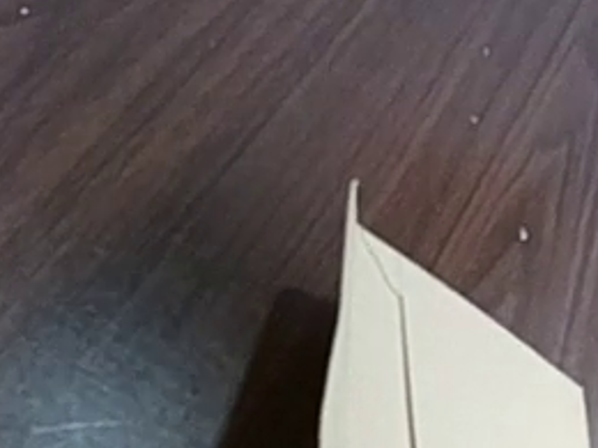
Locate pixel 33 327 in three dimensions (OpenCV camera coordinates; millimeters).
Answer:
(-72, 27, 199)

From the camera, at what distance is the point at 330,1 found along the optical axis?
294 mm

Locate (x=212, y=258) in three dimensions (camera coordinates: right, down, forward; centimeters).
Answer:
(-2.5, 1.0, 22.7)

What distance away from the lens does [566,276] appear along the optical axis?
0.272m

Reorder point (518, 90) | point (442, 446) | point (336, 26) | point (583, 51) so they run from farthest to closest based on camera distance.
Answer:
point (583, 51)
point (518, 90)
point (336, 26)
point (442, 446)

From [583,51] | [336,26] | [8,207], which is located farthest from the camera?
[583,51]

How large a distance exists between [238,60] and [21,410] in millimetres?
139

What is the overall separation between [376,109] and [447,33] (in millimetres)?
61

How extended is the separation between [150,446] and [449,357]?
0.081m

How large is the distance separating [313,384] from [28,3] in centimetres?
15.8

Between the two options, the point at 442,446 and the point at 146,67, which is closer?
the point at 442,446

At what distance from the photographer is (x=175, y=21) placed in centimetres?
26.3

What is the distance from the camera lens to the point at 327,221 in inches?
9.71

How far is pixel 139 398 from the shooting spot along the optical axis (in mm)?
200

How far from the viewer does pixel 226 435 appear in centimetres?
20.4

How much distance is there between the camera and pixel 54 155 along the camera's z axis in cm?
22.5

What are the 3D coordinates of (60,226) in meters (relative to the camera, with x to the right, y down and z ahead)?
(-0.068, 0.000, 0.215)

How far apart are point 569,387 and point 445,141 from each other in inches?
3.90

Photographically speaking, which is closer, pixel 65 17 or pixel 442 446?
pixel 442 446

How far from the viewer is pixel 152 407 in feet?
0.658

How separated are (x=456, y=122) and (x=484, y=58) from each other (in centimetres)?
4.2

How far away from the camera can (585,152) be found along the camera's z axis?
0.307m

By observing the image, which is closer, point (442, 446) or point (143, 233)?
point (442, 446)
